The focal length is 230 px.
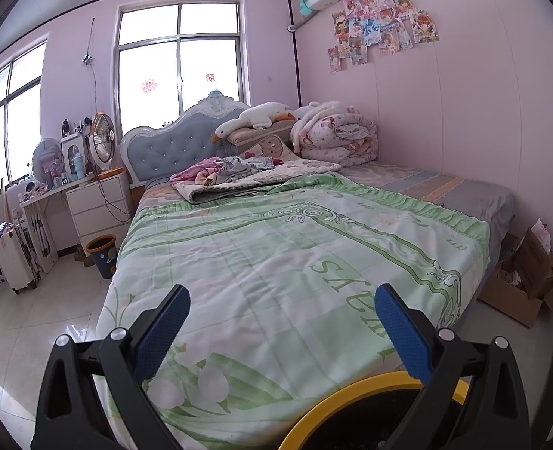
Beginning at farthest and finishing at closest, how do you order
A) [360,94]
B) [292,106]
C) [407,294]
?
1. [292,106]
2. [360,94]
3. [407,294]

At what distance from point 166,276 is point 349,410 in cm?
42.4

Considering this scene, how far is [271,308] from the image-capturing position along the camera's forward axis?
1.152 ft

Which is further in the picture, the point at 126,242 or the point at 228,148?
the point at 228,148

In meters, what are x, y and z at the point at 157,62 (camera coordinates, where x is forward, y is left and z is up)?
(1.778, 1.310, 1.749)

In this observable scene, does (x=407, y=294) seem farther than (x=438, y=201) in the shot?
No

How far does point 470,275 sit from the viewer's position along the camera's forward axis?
1.249 feet

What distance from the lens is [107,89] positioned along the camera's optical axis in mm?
1520

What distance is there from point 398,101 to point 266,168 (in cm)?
117.0

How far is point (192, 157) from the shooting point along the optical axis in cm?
206.1

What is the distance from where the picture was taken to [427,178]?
44.87 inches

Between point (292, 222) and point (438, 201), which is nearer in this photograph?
point (292, 222)

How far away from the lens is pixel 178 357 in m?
0.254

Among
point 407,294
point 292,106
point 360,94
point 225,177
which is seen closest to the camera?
point 407,294

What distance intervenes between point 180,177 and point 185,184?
259mm

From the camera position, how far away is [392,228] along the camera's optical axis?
57.4 centimetres

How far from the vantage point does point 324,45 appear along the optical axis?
1.841 m

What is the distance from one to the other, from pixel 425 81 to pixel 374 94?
0.523 metres

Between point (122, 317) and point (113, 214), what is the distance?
1745 millimetres

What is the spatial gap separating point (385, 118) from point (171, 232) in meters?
1.771

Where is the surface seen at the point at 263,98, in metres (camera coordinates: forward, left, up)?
(2.348, 0.152, 1.443)

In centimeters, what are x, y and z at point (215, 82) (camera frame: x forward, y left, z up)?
(218.6, 70.3, 160.5)

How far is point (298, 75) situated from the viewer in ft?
7.888
